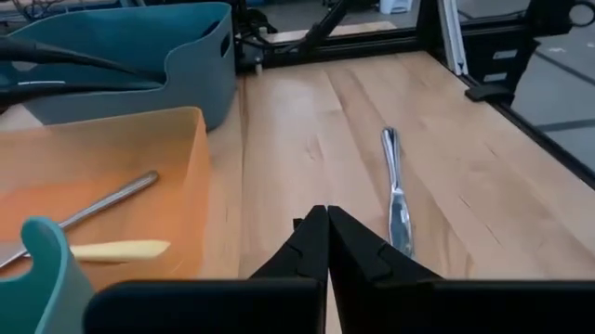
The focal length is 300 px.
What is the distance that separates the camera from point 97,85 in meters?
0.337

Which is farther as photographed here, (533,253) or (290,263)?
(533,253)

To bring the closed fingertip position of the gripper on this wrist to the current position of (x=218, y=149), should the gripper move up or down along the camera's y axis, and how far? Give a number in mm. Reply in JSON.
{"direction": "up", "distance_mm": 43}

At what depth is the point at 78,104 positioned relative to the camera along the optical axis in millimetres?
319

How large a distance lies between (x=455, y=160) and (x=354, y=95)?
0.172 m

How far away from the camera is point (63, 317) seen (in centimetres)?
10.9

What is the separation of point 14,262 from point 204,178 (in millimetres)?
173

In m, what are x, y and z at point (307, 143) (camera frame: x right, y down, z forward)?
(0.008, -0.032, 0.356)

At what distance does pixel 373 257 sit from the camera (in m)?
0.067

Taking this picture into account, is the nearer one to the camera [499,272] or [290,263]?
[290,263]

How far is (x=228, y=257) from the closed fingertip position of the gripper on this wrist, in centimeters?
16.7

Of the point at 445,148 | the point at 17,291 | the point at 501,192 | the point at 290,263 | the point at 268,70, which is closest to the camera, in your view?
the point at 290,263

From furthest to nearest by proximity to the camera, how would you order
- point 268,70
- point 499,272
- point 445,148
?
1. point 268,70
2. point 445,148
3. point 499,272

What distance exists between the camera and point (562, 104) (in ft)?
5.036

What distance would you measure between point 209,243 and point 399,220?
6.61 inches

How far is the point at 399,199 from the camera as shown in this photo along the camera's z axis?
28.5 centimetres

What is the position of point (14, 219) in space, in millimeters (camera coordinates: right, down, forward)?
(-280, 48, 292)

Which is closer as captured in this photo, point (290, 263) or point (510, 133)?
point (290, 263)

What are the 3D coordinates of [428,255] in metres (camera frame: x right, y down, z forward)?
(0.103, 0.069, 0.241)

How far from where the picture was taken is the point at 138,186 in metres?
0.314

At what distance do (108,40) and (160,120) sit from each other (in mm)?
233

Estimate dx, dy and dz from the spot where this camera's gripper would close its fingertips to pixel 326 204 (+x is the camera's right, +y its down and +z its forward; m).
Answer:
(0.015, 0.014, 0.177)

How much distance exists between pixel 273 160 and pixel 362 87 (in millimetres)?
196

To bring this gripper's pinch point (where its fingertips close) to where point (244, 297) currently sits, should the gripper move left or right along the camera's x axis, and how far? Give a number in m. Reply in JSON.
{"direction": "left", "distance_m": 0.017}

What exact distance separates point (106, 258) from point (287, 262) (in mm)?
242

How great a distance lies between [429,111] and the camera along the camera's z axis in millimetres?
391

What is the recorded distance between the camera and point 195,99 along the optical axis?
0.341 metres
